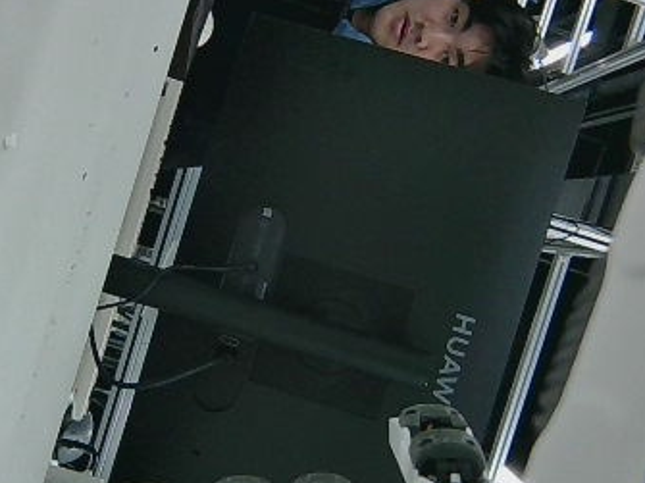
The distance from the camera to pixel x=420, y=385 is 30 in.
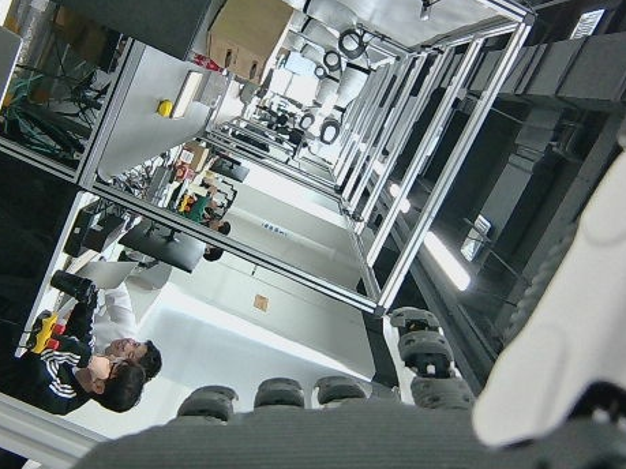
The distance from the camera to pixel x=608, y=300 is 4 in.
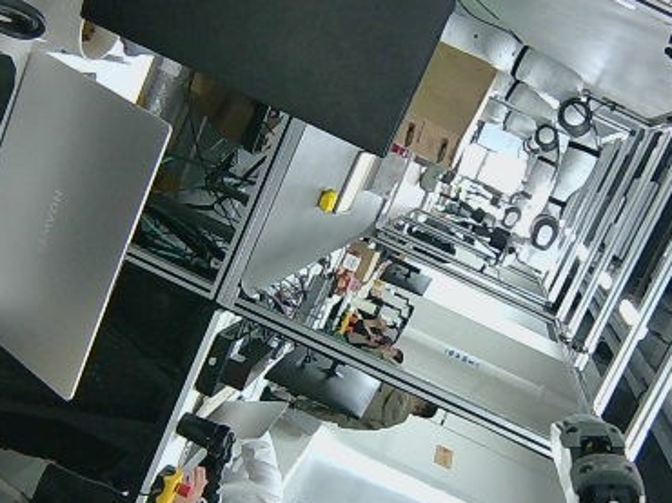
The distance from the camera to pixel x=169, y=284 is 97 in.
